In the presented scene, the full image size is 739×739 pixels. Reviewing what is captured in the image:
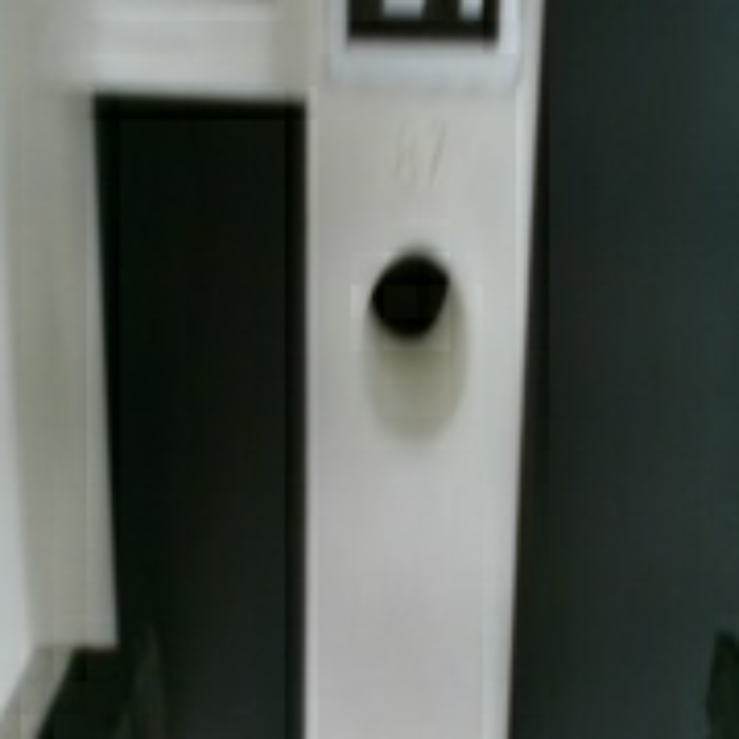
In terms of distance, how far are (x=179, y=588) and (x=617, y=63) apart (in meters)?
0.099

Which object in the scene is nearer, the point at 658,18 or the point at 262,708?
the point at 658,18

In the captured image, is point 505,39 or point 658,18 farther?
point 658,18

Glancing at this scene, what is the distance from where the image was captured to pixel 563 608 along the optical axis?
12.9 cm

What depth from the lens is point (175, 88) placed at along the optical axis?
3.65 inches

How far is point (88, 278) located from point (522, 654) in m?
0.090

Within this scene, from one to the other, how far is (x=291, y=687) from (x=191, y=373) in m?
0.041

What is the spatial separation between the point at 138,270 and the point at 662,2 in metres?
0.097

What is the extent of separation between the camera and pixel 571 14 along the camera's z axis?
0.112 m

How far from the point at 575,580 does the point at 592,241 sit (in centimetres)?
3.8

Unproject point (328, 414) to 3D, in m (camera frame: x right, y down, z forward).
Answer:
(-0.006, 0.004, 0.091)

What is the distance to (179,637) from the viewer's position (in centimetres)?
13.1

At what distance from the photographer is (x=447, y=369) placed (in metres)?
0.102

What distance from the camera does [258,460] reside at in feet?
0.411

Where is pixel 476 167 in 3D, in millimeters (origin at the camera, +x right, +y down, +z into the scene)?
(14, -15, 85)

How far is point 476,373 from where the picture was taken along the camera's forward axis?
0.295 ft

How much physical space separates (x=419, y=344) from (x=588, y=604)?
0.047 metres

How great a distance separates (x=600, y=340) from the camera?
0.121 m

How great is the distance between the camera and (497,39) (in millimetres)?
83

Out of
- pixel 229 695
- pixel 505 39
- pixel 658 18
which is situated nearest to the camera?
pixel 505 39

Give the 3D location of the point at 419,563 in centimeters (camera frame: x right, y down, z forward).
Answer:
(0.7, 1.6, 9.5)

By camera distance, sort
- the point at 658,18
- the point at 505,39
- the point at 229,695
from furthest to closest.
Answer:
the point at 229,695 → the point at 658,18 → the point at 505,39
